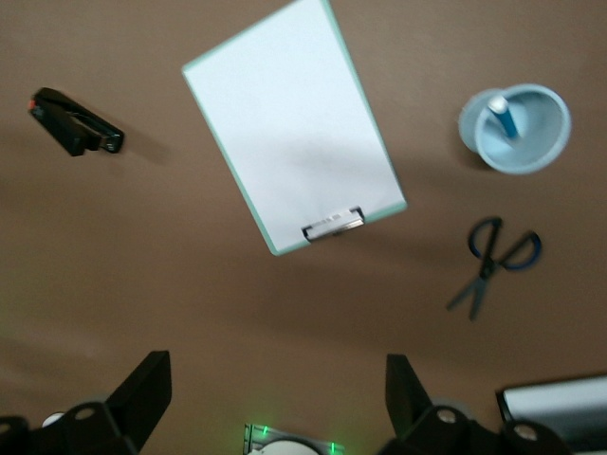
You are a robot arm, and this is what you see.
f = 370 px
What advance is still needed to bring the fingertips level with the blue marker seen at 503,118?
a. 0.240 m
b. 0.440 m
a
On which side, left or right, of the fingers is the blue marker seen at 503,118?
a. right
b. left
a
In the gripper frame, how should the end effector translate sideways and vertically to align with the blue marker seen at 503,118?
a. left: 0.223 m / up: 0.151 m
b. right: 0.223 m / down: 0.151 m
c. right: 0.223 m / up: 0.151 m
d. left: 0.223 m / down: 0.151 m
c
